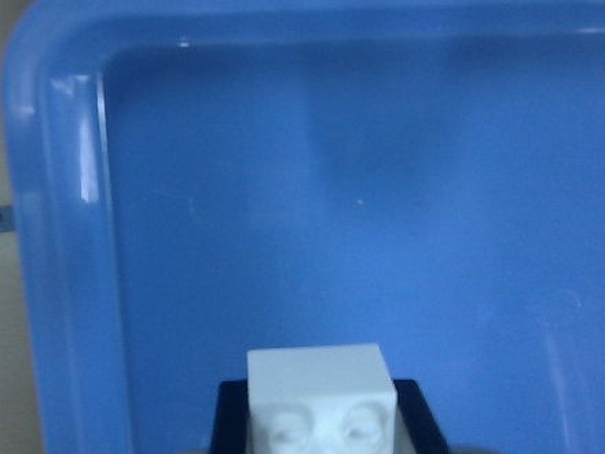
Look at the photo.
pixel (139,68) depth estimate ... 0.217 m.
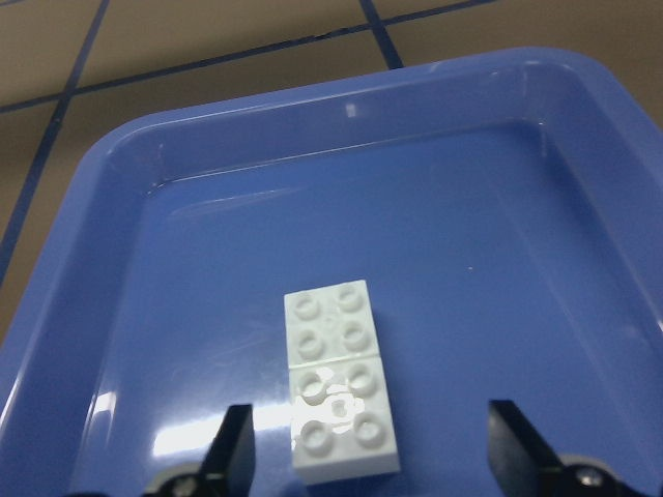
pixel (448,106) depth estimate ... 0.256 m.
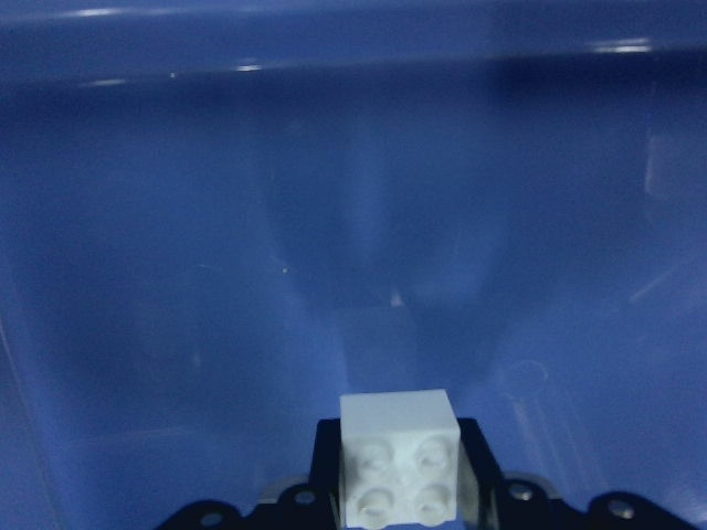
pixel (692,102) depth estimate ... 0.151 m.
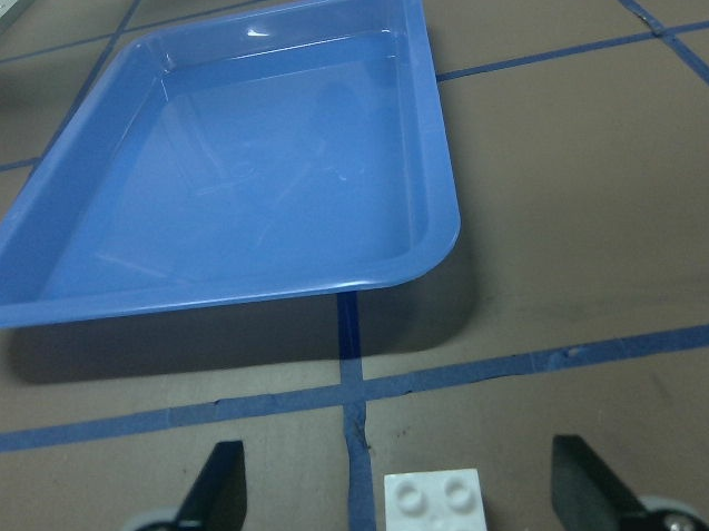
pixel (505,432) depth estimate ... 0.198 m.
